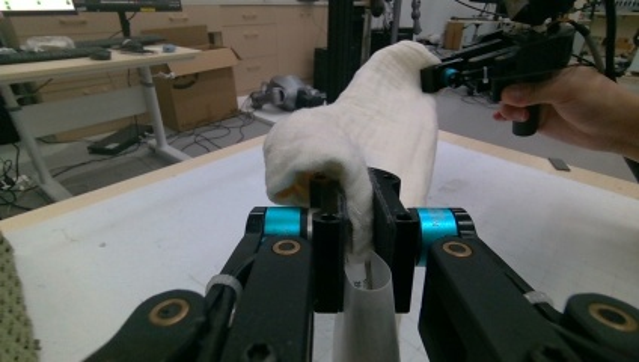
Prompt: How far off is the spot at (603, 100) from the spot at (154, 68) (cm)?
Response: 234.2 cm

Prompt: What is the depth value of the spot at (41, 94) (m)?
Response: 1.580 m

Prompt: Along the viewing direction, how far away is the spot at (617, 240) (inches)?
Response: 13.9 in

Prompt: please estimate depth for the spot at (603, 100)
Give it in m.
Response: 0.293 m

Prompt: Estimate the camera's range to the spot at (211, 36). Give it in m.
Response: 2.604 m

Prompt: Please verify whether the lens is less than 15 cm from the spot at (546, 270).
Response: No

